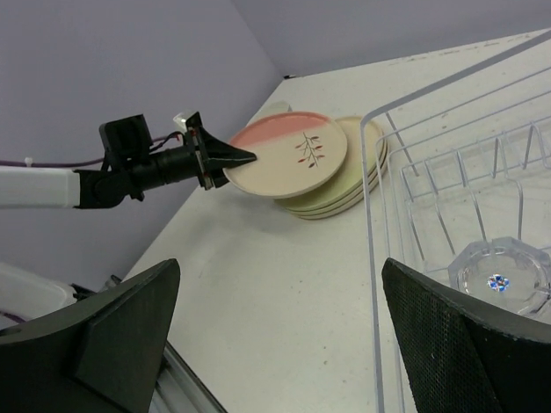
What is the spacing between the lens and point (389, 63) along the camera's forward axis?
2.342 ft

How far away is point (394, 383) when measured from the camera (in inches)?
13.03

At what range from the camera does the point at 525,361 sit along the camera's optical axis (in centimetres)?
5.7

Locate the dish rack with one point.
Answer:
[372,257]

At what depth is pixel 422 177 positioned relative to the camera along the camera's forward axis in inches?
18.63

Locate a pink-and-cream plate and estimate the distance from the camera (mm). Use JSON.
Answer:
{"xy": [288, 148], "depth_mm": 584}

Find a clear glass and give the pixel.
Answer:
(503, 275)

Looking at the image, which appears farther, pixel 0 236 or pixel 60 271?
pixel 60 271

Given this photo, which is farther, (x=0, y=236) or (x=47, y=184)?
(x=0, y=236)

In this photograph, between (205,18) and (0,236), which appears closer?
(0,236)

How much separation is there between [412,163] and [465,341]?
42.9cm

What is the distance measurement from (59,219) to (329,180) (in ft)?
1.961

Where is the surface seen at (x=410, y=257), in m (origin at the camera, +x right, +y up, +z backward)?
(0.161, -0.061, -0.406)

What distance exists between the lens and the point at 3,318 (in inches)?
28.31

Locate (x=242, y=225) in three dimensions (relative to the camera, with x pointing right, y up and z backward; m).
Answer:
(-0.063, -0.036, -0.660)

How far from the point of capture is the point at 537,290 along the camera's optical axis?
213 mm

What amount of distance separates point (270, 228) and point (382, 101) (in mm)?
316

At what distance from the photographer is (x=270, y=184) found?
20.90 inches

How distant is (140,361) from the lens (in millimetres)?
107

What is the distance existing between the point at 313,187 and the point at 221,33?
0.623 m
